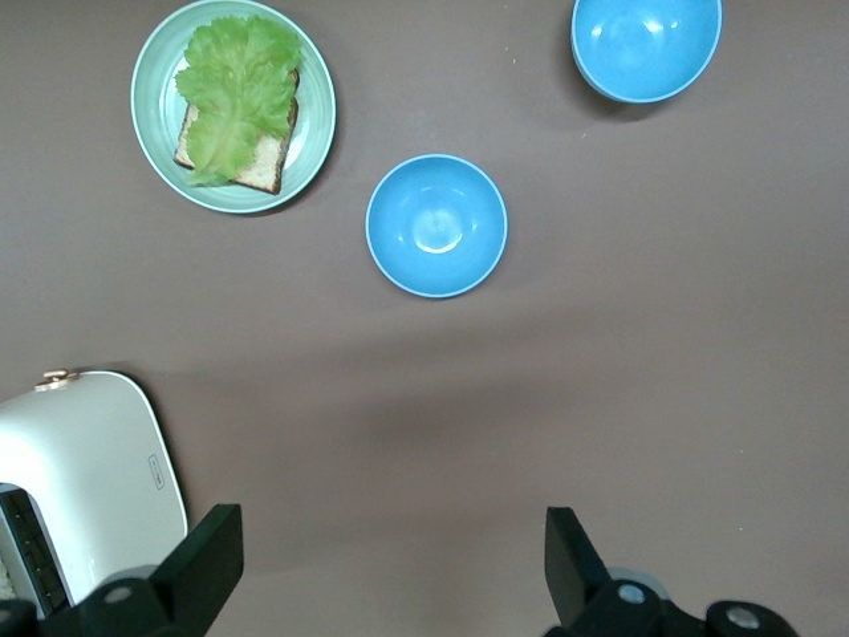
On the wrist cam picture, the blue bowl at pixel column 438, row 212 is away from where the fingers aim, vertically, by 14 cm up.
The blue bowl at pixel column 438, row 212 appears at a camera distance of 52 cm.
To line the gripper up with the blue bowl at pixel column 438, row 212, it needs to move 2 cm right.
